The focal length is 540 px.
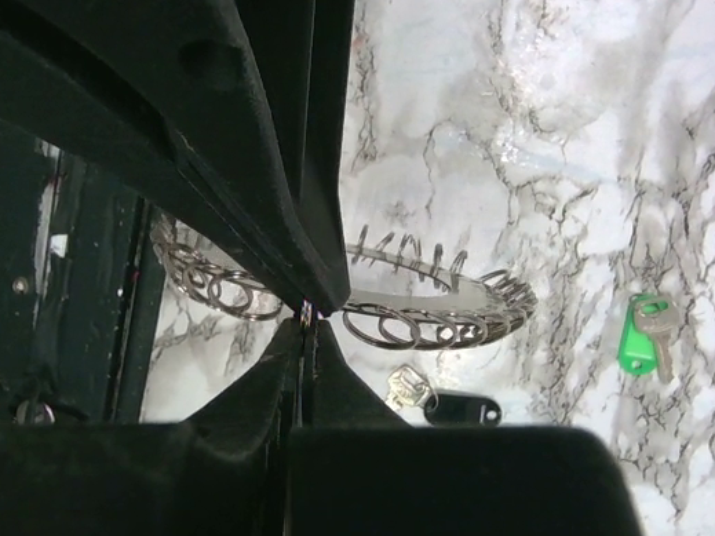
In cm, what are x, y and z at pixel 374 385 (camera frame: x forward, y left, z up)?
(35.4, -1.0, -7.6)

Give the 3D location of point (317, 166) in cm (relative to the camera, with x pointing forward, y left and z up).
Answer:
(12.6, 0.9, 2.4)

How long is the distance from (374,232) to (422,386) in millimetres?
103

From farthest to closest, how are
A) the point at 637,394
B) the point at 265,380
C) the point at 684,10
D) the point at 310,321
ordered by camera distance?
1. the point at 637,394
2. the point at 684,10
3. the point at 310,321
4. the point at 265,380

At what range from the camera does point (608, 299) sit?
32.8 centimetres

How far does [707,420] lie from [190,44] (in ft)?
1.223

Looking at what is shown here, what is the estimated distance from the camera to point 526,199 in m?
0.325

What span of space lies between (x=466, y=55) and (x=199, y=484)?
31.8cm

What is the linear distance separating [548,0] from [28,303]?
392mm

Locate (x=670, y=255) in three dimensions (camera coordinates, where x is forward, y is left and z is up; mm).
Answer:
(320, -181, 7)

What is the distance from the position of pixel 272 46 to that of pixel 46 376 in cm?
37.3

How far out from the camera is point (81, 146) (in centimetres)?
7.9

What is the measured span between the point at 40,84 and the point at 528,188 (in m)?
0.295

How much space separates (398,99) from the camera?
32.5cm

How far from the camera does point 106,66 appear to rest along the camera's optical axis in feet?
0.225

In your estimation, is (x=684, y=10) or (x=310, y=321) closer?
(x=310, y=321)

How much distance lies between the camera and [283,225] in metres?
0.102

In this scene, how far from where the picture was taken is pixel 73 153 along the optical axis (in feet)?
0.265

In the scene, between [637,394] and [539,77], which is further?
[637,394]

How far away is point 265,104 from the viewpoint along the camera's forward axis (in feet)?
0.258

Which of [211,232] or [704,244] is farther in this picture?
[704,244]

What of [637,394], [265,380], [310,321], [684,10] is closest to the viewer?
[265,380]

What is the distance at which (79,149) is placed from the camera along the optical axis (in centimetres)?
8.0
